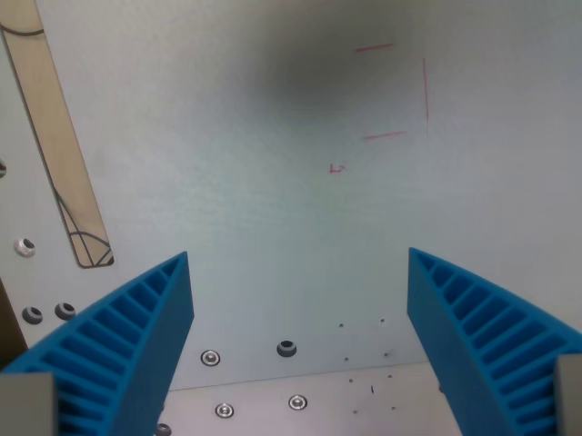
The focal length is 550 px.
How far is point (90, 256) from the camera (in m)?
0.573
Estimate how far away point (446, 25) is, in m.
0.467
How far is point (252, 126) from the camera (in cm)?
50.7
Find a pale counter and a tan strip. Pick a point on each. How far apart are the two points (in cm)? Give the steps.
Pale counter: at (227, 182), depth ~ 53.3 cm
Tan strip: at (55, 136), depth ~ 51.4 cm
Gap across the image ~ 16.2 cm
Depth gap = 53.3 - 51.4 = 1.9 cm
Distance = sqrt(gap across the image**2 + depth gap**2) = sqrt(16.2**2 + 1.9**2) = 16.3 cm
